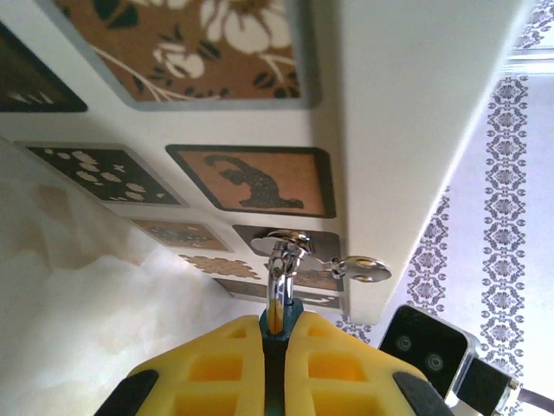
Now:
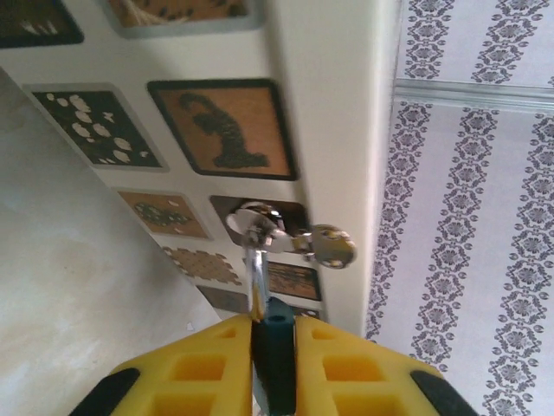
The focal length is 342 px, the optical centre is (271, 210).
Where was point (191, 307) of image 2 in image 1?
hidden
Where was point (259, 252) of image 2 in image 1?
moved
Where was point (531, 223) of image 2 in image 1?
[500, 185]
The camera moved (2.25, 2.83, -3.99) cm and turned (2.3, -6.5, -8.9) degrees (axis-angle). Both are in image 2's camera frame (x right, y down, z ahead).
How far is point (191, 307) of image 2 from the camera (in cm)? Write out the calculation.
Match in image 1: hidden, so can't triangulate
Estimated depth ≈ 21.5 cm
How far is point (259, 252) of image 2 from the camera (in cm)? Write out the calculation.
Match in image 1: it moved, so can't triangulate
Estimated depth ≈ 8.4 cm
